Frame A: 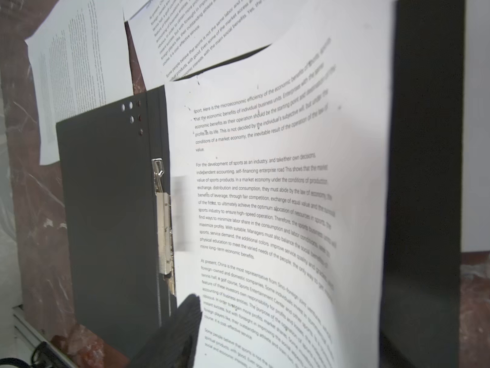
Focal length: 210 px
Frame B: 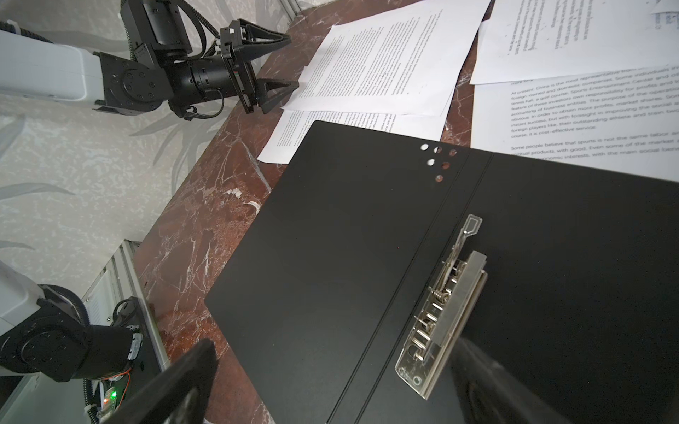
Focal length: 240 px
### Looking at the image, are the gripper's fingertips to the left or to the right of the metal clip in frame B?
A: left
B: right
A: left

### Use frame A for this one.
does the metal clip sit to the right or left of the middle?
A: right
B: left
B: left

